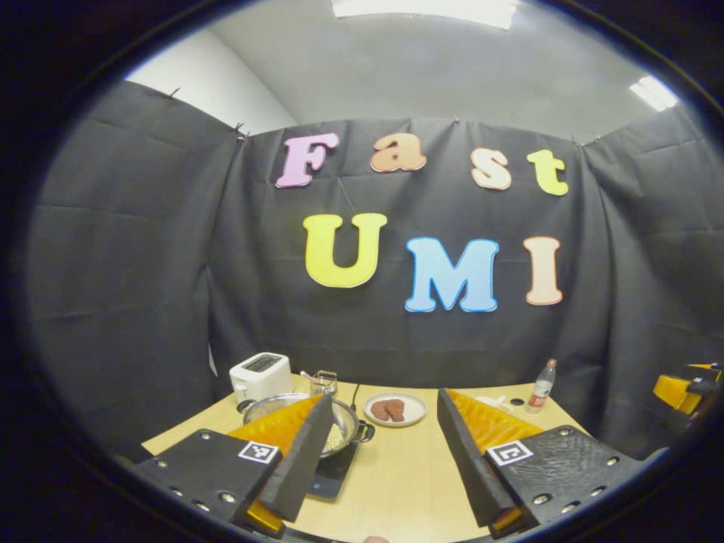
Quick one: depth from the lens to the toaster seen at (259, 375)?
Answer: 0.636m
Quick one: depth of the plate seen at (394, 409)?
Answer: 0.685m
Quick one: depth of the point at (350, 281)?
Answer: 0.951m
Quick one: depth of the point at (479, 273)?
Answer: 0.871m
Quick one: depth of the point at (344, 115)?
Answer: 1.944m
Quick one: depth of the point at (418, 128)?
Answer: 0.956m
